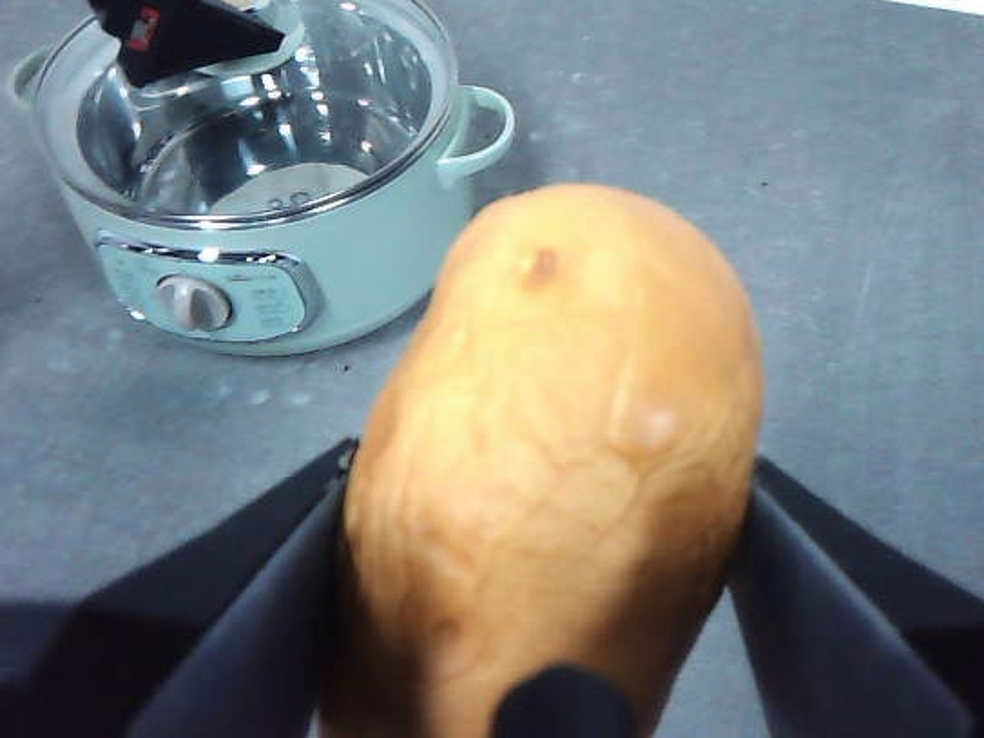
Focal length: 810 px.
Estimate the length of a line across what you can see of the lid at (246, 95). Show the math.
True size: about 23.7 cm
Edge pixels: (44, 141), (451, 49)
Size in pixels = sqrt((451 - 44)^2 + (141 - 49)^2) = 417 px
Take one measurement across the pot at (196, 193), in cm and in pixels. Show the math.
True size: about 22.9 cm
Edge pixels: (85, 241), (455, 74)
Size in pixels = sqrt((455 - 85)^2 + (241 - 74)^2) = 406 px
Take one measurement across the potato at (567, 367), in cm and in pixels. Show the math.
True size: about 5.9 cm
Edge pixels: (519, 680), (595, 186)
Size in pixels = sqrt((595 - 519)^2 + (680 - 186)^2) = 500 px
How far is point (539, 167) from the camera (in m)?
0.647
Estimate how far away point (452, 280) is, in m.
0.102
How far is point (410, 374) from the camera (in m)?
0.096
